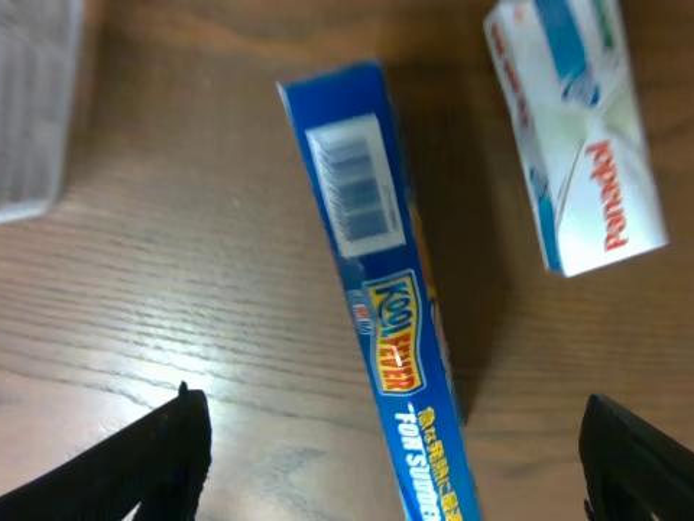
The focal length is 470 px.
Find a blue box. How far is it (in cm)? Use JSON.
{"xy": [336, 103], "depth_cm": 12.1}
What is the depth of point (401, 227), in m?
0.125
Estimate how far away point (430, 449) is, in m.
0.134
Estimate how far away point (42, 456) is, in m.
0.238
